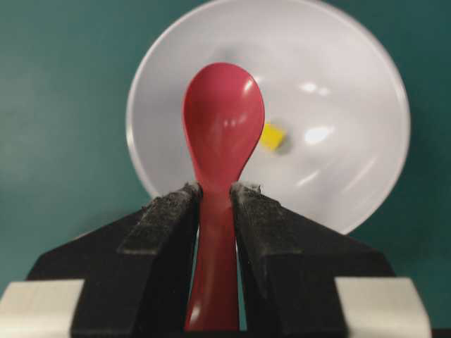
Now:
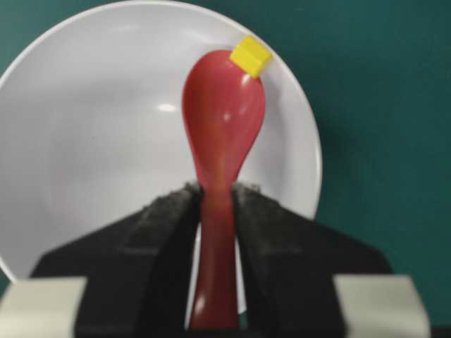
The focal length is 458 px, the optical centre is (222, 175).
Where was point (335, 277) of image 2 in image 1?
on the gripper
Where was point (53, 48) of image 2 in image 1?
[189, 27]
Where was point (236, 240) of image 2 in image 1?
moved
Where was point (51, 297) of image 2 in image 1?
on the gripper
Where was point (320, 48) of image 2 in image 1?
[398, 36]
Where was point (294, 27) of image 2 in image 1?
[374, 19]
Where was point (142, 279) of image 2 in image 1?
on the gripper
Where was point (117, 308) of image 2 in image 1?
on the gripper
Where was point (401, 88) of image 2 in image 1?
out of view
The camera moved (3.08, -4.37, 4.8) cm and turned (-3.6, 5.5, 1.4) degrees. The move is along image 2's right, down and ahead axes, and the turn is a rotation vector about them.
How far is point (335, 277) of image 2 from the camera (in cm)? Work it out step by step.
Same point in image 1: it moves with the camera, so can't triangulate
Estimated depth ≈ 7.8 cm
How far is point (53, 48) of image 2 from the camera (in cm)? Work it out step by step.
Same point in image 1: (189, 27)
Lens distortion: small
Without the rotation = (189, 27) rotated by (3.6, -5.5, -1.4) degrees = (139, -6)
Disparity in x = 139 - 53 = 86 px
Pixels from centre = 139 - 222 = -83 px
Depth = (focal length · move right - pixels from centre · move ahead) / disparity = (458 · 3.08 - (-83) · 4.8) / 86 = (1410.64 - (-398.4)) / 86 = 1809.04 / 86 = 21.0 cm
